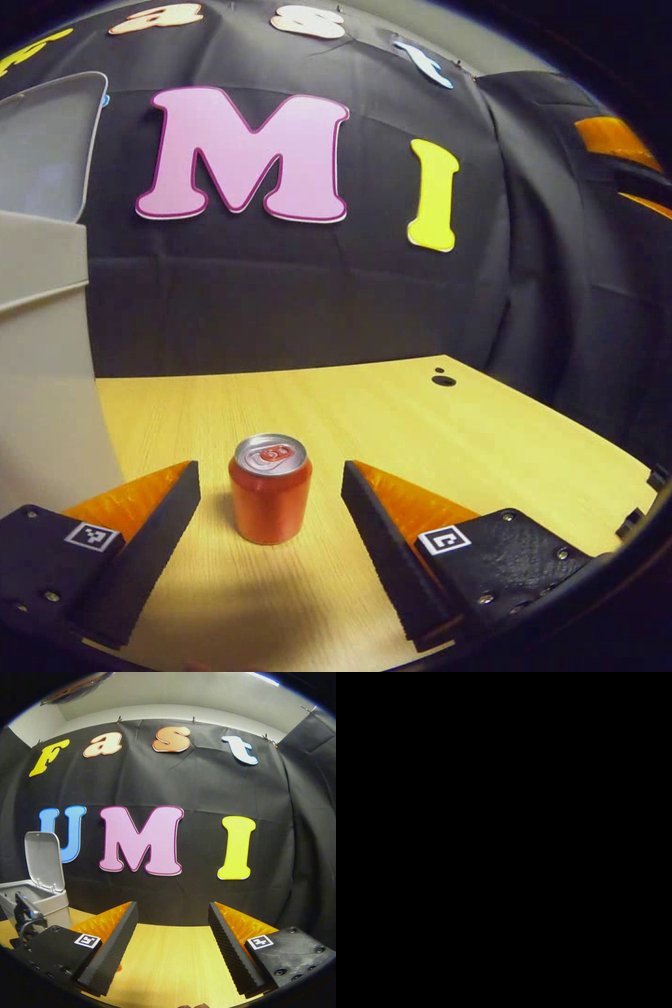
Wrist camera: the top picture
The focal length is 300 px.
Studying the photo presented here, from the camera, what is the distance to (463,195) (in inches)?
23.70

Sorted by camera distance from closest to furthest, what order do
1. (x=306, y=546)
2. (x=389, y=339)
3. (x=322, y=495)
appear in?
(x=306, y=546)
(x=322, y=495)
(x=389, y=339)

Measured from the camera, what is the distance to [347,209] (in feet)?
1.648

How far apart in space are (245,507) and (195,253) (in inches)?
16.80

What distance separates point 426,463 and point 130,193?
631 mm

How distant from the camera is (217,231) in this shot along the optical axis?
1.415 ft

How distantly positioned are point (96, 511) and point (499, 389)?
2.354 feet

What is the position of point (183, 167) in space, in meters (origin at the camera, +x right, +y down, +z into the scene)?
(-0.222, -0.311, 0.358)

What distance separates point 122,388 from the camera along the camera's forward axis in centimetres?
44.0

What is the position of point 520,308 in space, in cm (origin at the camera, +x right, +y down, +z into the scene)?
(56.8, -9.7, 78.1)

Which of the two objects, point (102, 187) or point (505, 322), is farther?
point (505, 322)

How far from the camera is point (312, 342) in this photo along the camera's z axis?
23.85 inches

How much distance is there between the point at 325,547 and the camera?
0.692ft

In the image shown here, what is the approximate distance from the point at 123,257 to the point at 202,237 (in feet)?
0.460

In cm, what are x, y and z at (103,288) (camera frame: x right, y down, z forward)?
(-38.4, -9.9, 38.6)

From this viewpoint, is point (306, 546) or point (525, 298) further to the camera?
point (525, 298)

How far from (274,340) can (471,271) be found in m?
0.529

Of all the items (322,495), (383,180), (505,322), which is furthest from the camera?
(505,322)

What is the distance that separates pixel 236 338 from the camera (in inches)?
21.09

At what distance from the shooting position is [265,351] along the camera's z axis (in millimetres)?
574

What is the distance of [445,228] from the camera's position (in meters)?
0.609

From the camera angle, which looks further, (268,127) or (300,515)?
(268,127)

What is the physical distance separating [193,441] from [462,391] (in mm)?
520
